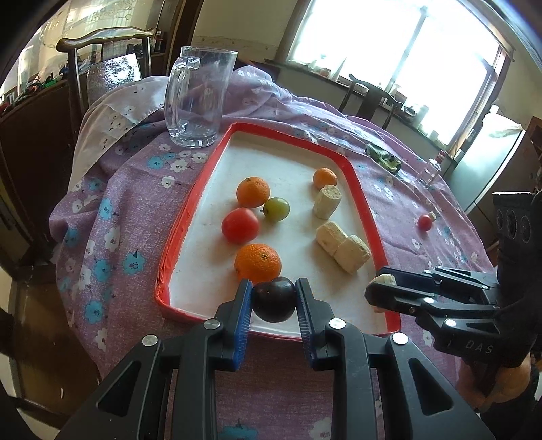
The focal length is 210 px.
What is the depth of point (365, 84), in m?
1.138
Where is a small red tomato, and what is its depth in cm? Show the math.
Location: (240, 225)
Opposite edges: (222, 233), (257, 218)
Apparent size = sqrt((257 - 222)^2 + (233 - 218)^2) = 38 px
True size ≈ 3.4 cm
Distance = focal length * true size / apparent size = 210 * 3.4 / 38 = 18.8 cm
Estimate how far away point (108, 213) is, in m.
0.167
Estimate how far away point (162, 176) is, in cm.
22.3
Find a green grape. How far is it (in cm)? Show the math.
Location: (275, 210)
Opposite edges: (267, 218), (285, 200)
Apparent size = sqrt((285 - 267)^2 + (218 - 200)^2) = 25 px
True size ≈ 2.7 cm
Distance = focal length * true size / apparent size = 210 * 2.7 / 25 = 22.7 cm
